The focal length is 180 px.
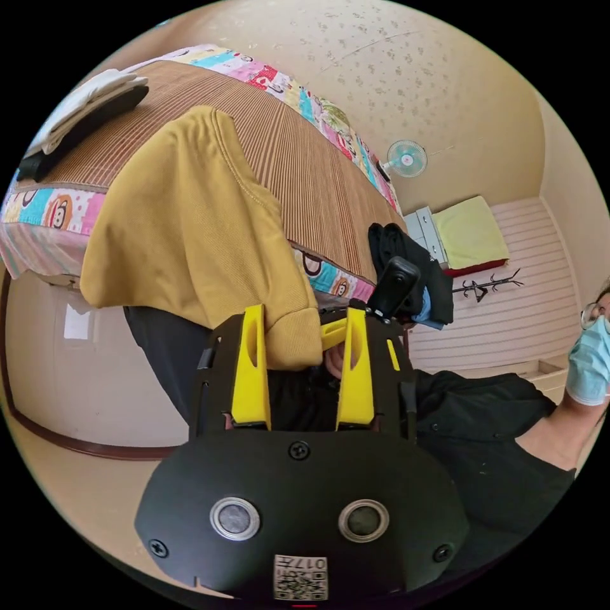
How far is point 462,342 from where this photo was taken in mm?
1976

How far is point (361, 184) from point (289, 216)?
781 millimetres

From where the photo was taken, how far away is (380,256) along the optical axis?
26.80 inches

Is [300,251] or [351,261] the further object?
[351,261]

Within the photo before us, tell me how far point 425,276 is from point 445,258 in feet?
5.753

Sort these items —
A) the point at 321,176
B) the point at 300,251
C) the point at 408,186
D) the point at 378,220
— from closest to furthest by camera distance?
the point at 300,251
the point at 321,176
the point at 378,220
the point at 408,186

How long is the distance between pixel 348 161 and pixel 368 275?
784 mm

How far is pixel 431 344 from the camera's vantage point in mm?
2322

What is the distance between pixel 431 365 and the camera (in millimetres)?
2259

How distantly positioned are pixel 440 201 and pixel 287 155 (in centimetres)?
268.9

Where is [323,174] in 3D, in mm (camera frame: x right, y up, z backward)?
(61, 539, -585)

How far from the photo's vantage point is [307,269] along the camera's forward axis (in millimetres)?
434

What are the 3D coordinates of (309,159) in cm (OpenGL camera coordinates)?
(0.8, 57.6, -53.9)

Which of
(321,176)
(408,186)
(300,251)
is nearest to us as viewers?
(300,251)

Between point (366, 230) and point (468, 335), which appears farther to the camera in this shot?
point (468, 335)

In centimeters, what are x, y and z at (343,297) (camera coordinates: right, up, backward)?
(11.7, 4.5, -58.0)

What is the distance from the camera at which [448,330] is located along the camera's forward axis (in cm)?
215.8

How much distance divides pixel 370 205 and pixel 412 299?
587 mm

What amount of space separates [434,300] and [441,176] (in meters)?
2.108

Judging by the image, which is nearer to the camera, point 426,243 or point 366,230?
point 366,230

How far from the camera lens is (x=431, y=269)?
2.381 ft

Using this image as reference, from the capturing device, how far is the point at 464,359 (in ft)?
6.321

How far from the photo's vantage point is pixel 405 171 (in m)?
1.264
